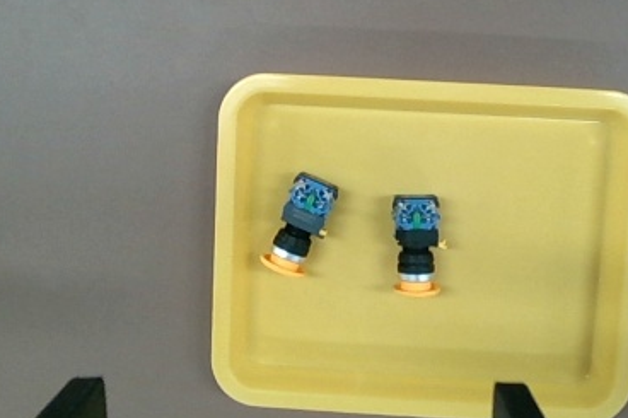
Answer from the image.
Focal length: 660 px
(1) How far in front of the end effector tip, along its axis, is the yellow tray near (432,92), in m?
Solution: Around 0.346 metres to go.
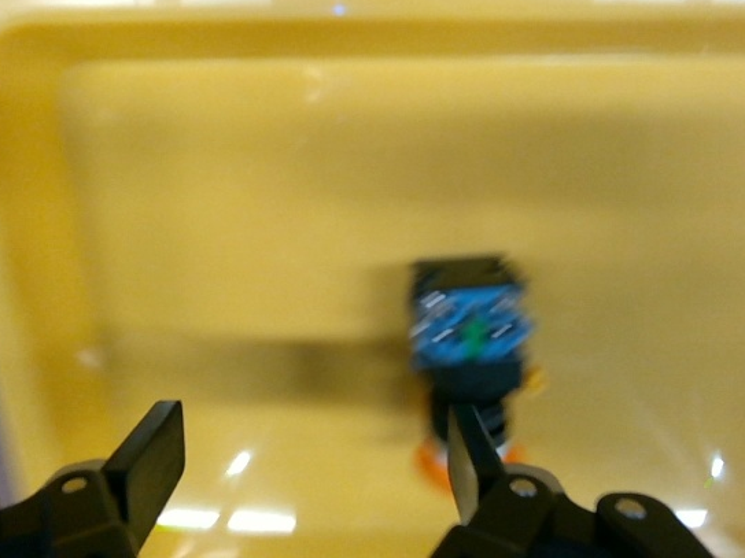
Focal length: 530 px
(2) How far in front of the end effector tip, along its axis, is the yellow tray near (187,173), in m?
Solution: Around 0.023 metres to go.
